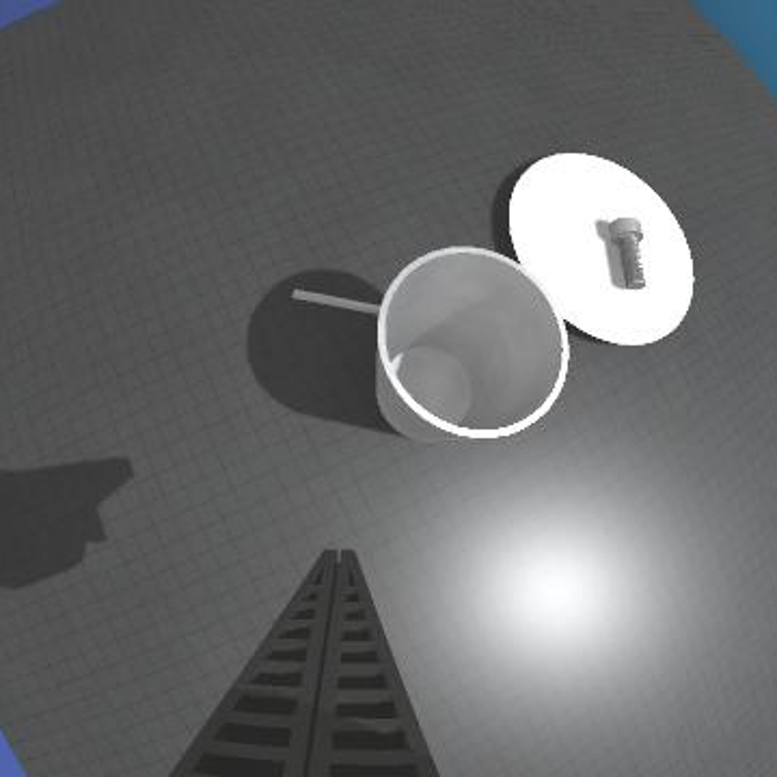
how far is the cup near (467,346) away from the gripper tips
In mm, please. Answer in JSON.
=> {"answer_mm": 197}
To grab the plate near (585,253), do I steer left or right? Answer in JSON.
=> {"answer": "right"}
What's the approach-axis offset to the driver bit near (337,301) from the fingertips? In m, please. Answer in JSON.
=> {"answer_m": 0.208}
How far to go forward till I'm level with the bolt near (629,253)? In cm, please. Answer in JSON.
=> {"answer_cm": 24.1}
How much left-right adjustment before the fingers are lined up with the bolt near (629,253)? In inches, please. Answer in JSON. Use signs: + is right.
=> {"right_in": 7.4}
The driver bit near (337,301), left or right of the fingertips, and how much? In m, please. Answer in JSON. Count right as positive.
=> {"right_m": -0.014}
